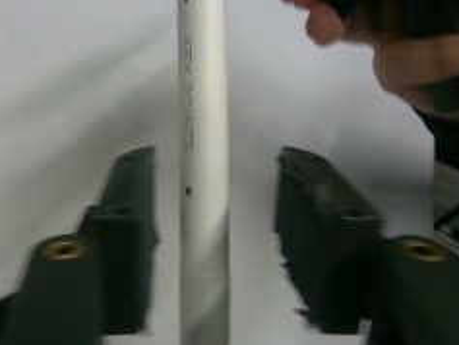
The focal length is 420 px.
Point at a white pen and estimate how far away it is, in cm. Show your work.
Location: (202, 177)
Opposite edges: (182, 154), (227, 153)
Apparent size = √((227 − 182)² + (154 − 153)²) = 45 px
Physical size ≈ 1.1 cm
Distance from the camera = focal length × physical size / apparent size = 420 × 1.1 / 45 = 10.3 cm
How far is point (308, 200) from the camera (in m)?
0.083
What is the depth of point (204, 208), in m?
0.105
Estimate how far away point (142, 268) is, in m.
0.078
